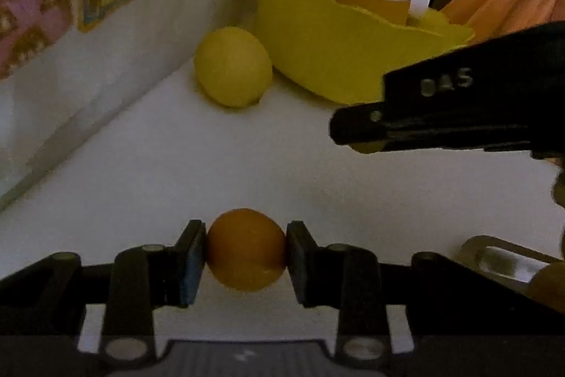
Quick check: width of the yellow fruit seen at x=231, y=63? 2.0 in
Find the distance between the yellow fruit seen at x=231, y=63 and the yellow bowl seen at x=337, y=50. 3.2 in
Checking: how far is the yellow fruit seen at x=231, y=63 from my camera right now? 10.8 in
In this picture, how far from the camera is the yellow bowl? 11.5 in
